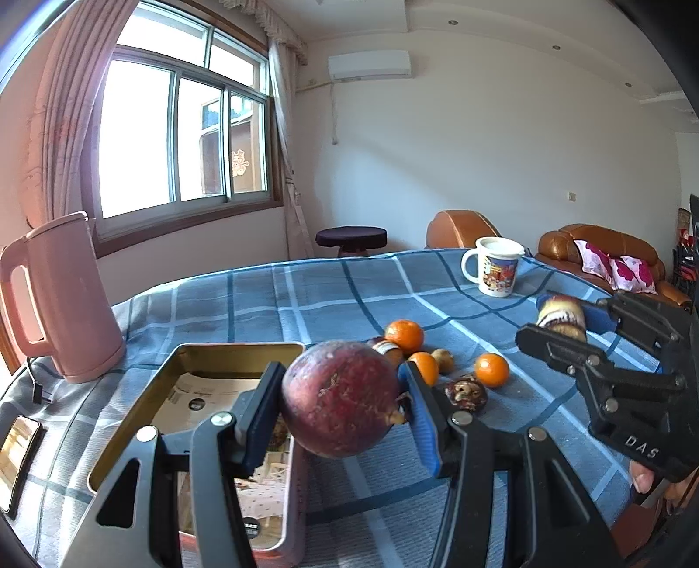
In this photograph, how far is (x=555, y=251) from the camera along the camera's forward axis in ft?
5.860

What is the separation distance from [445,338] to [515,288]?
261mm

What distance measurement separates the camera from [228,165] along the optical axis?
1571 mm

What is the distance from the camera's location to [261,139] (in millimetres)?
1956

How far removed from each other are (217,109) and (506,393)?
2.117 meters

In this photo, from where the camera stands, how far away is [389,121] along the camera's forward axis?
2.066 meters

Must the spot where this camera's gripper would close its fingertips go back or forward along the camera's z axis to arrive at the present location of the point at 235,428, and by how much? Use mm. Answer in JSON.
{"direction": "back", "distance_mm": 59}

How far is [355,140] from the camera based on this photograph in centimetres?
221.4

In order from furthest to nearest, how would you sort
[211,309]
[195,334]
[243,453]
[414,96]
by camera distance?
[414,96]
[211,309]
[195,334]
[243,453]

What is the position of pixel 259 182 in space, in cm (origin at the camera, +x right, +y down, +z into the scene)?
(-72.0, -102.7, 211.4)

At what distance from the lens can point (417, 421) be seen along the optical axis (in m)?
0.085

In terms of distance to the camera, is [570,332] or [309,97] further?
[309,97]

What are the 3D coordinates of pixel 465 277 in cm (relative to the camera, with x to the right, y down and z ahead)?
(25.2, -4.5, 50.2)

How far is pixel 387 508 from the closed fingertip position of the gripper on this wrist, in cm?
10.8

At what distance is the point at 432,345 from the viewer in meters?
0.319

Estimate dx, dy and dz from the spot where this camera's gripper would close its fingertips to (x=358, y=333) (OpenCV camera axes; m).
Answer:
(0.023, 0.011, 0.228)

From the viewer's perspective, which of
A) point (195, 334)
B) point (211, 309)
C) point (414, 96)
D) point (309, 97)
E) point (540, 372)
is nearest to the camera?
point (540, 372)

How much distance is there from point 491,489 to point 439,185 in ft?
8.457

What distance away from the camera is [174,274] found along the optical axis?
3.915ft

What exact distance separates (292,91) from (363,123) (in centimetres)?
75.8

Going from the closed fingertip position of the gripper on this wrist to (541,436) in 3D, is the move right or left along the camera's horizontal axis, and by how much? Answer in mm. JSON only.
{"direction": "right", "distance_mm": 63}

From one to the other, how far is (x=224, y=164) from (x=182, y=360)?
5.806 feet

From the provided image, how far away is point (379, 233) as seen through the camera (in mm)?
2085

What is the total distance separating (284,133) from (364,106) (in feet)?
2.668

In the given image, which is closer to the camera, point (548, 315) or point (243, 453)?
point (243, 453)

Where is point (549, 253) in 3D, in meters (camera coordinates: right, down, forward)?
(1.897, -0.419, 1.868)
